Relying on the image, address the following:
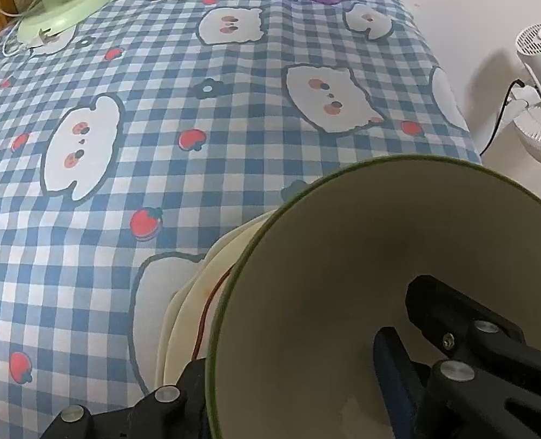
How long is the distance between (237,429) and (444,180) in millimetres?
94

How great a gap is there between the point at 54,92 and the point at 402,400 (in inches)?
15.47

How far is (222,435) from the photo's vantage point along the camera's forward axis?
2.46 inches

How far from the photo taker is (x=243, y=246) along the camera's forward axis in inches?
6.70

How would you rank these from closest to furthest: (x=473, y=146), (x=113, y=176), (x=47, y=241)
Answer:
(x=47, y=241)
(x=113, y=176)
(x=473, y=146)

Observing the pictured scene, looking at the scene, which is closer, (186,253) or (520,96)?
(186,253)

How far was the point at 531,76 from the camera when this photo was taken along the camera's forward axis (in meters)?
0.405

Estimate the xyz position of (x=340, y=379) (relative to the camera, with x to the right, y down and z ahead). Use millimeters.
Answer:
(24, 57, 106)

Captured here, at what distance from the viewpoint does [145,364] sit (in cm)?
17.7

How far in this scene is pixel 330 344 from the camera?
0.349 feet

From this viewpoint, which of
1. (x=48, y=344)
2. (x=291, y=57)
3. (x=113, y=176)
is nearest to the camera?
(x=48, y=344)

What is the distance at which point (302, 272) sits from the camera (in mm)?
94

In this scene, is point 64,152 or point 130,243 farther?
point 64,152

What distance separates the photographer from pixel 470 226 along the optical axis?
0.100 m

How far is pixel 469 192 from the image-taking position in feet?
0.310

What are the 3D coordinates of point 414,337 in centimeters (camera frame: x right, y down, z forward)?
(5.5, 4.6, 11.4)

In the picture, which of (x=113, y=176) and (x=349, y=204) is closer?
(x=349, y=204)

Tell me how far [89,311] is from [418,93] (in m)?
0.352

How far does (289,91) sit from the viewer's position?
290 millimetres

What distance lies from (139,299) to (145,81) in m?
0.212

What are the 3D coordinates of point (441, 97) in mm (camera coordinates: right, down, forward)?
(176, -134, 303)

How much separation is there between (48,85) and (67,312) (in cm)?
26.5

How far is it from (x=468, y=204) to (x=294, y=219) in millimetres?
61
